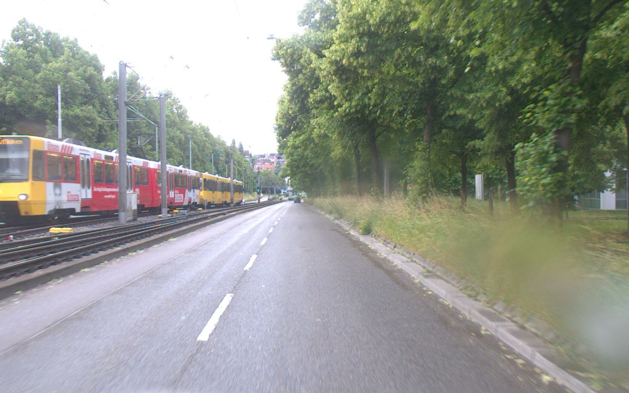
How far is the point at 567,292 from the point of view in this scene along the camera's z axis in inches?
247

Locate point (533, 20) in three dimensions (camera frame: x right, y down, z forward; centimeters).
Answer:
(343, -263, 1000)

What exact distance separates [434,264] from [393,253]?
10.1ft

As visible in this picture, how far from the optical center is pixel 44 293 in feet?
30.5

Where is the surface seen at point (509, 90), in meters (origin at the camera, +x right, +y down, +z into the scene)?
(5.41, -2.81, 17.76)

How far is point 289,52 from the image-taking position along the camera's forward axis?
26.8 m

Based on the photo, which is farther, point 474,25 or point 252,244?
point 252,244

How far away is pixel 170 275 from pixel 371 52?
30.0 ft

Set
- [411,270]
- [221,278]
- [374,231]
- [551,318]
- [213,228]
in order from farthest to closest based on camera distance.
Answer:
[213,228] → [374,231] → [411,270] → [221,278] → [551,318]

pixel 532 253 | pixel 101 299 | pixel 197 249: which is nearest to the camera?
pixel 532 253

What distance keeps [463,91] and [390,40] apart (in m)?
2.54

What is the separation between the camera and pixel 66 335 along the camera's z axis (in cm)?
676

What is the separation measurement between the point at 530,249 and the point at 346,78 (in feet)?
38.0

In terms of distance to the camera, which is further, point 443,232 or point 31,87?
point 31,87

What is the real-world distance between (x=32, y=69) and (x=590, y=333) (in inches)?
2816

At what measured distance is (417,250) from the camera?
13784mm

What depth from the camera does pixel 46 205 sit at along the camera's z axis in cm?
2595

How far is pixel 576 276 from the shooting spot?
7.16 m

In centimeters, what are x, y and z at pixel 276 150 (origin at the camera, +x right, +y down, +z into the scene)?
(-469, -550, 7985)

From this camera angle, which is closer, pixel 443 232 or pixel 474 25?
pixel 474 25

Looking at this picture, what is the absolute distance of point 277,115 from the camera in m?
39.6

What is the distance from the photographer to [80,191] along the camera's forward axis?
2949cm

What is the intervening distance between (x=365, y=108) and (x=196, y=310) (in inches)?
740
